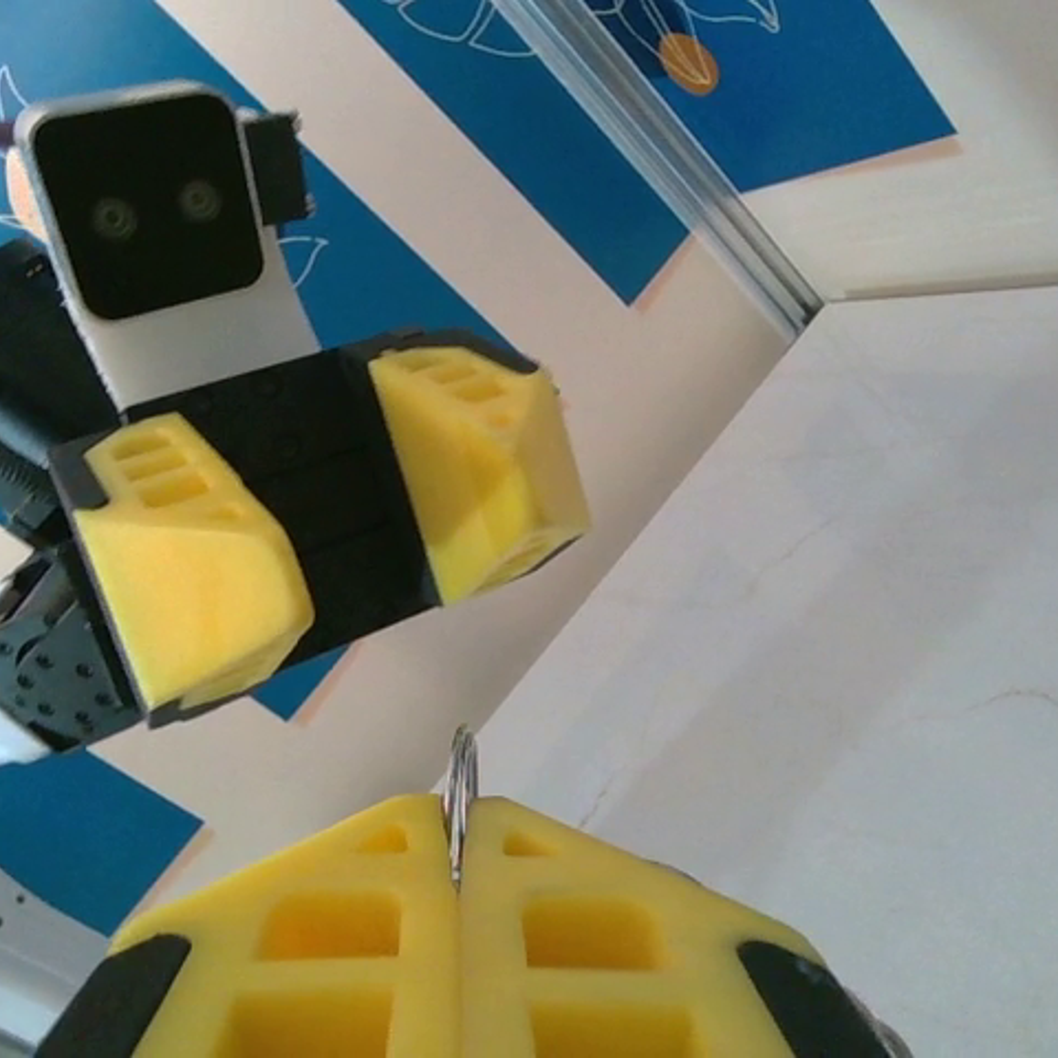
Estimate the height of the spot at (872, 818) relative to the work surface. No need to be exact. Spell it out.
Zero centimetres
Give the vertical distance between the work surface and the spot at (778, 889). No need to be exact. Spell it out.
Zero centimetres
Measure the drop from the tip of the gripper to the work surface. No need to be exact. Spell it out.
Thirty-six centimetres
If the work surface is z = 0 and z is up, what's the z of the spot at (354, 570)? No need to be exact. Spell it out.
Thirty-five centimetres
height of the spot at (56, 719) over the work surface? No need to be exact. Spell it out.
Thirty-seven centimetres
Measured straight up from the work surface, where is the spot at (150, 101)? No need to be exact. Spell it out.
Forty-five centimetres
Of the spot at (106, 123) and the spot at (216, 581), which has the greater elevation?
The spot at (106, 123)
